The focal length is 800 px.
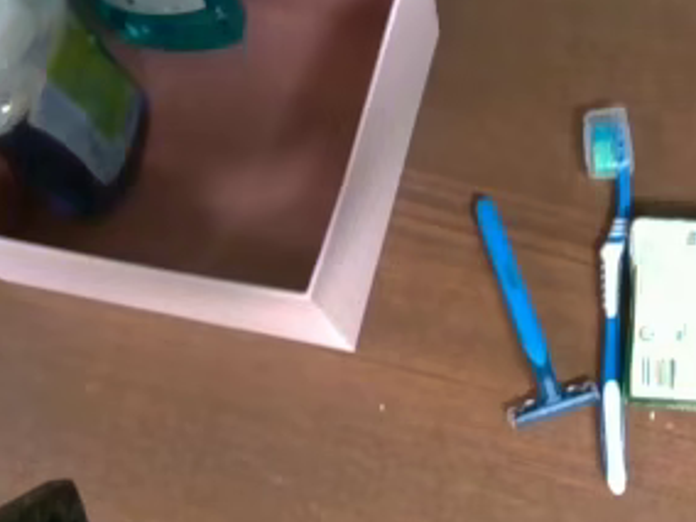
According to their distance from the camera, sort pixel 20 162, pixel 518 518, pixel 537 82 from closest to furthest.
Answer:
pixel 518 518, pixel 20 162, pixel 537 82

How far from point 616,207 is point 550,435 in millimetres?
120

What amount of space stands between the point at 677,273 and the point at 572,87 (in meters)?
0.13

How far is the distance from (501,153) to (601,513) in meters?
0.19

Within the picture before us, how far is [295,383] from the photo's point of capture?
39.7 centimetres

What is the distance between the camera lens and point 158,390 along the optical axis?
411mm

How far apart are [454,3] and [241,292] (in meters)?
0.23

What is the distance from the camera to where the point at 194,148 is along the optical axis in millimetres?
451

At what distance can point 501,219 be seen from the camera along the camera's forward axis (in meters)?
0.40

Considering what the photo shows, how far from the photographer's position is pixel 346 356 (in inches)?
15.62

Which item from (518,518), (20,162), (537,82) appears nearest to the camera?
(518,518)

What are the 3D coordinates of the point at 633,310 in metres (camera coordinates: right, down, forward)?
(0.130, 0.022, 0.348)

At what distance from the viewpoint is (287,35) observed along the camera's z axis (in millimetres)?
463

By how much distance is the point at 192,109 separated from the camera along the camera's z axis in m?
0.46

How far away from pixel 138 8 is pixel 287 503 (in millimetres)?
264

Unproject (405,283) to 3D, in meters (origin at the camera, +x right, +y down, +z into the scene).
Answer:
(0.030, 0.011, 0.403)

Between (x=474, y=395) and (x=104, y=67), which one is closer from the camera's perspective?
(x=474, y=395)

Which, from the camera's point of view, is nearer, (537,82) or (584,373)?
(584,373)

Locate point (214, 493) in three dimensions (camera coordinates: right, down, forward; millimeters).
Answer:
(-60, 108, 388)

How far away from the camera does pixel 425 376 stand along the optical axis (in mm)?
385

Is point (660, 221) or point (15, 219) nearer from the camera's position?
point (660, 221)

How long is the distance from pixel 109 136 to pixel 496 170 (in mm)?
197

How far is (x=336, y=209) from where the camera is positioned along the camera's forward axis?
325mm
